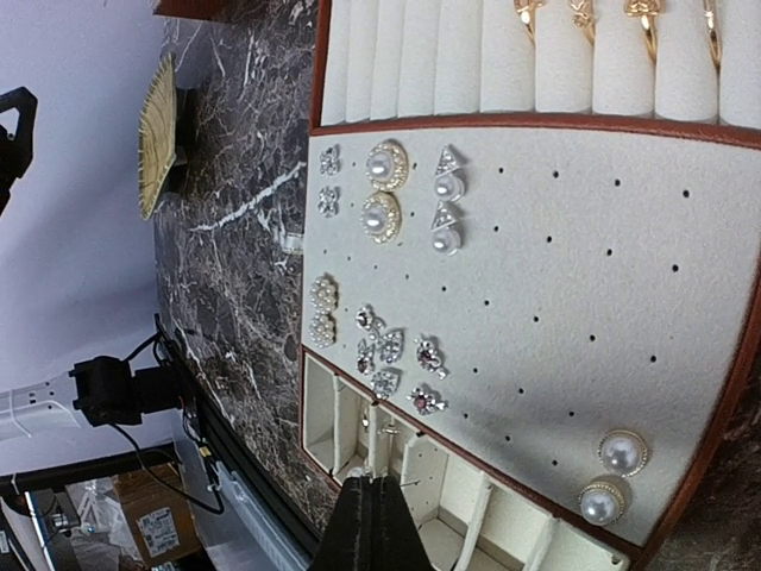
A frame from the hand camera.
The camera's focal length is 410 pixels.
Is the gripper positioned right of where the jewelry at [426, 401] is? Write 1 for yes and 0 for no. 0
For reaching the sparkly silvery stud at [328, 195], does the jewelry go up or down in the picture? Up
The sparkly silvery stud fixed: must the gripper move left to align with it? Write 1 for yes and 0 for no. 1
